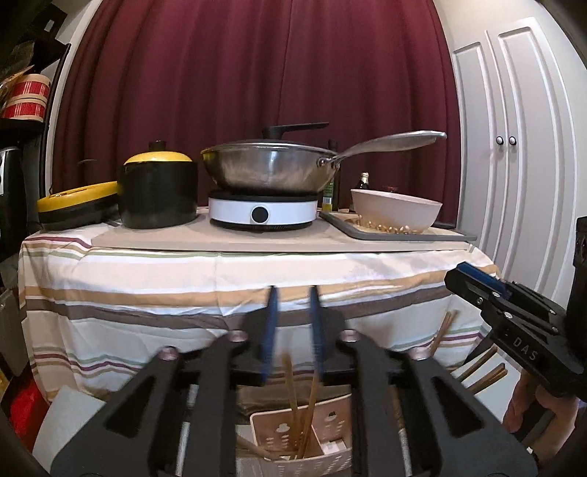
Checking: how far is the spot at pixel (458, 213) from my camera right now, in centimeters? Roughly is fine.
88
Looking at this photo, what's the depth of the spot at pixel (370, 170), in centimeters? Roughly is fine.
87
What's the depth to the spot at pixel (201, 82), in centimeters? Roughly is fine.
66
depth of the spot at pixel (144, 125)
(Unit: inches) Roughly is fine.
25
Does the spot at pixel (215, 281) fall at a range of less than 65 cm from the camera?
Yes.
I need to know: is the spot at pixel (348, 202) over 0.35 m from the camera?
Yes.
